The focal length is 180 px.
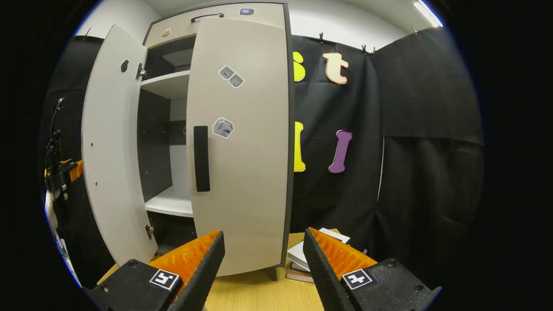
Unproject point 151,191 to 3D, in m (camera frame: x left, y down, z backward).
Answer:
(0.451, 0.136, -0.507)

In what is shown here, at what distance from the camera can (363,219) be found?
1.100 metres

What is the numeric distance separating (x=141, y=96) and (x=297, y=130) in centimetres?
81.7

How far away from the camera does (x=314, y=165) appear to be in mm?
1049

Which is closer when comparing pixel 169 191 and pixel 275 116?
pixel 275 116

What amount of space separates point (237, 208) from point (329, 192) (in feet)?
2.623

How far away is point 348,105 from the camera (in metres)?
1.036

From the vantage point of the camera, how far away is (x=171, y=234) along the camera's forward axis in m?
0.535

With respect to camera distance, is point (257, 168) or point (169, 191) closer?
point (257, 168)

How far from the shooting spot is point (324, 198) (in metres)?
1.084

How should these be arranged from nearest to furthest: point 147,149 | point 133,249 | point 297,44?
point 133,249 → point 147,149 → point 297,44

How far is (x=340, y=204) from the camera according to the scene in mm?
1098

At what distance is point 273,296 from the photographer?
0.411 meters

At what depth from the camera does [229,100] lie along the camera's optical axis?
1.270 ft

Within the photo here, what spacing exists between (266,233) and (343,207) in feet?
2.712

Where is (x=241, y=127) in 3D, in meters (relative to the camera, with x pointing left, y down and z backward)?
(0.080, -0.076, -0.410)

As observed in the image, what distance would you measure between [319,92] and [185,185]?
936 millimetres
